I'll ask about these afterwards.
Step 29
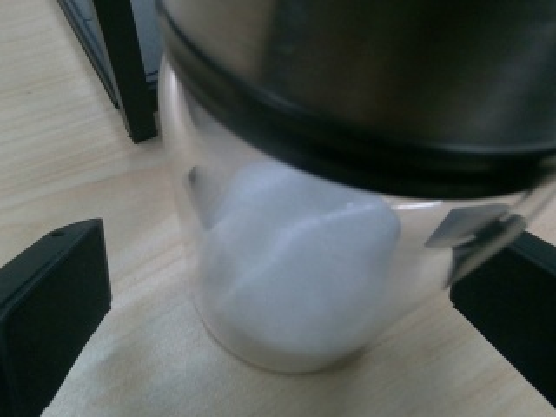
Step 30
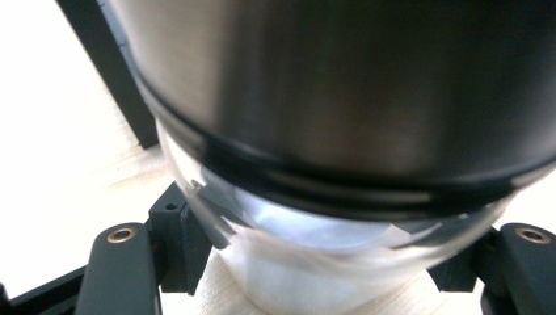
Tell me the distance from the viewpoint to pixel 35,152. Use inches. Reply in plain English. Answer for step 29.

Its depth is about 3.6 inches.

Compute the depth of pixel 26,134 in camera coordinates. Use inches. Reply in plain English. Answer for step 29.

Roughly 3.7 inches.

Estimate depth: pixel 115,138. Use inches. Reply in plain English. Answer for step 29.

About 3.9 inches from the camera.

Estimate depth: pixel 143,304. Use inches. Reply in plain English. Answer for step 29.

Around 3.1 inches.

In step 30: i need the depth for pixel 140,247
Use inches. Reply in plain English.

That's 2.5 inches.

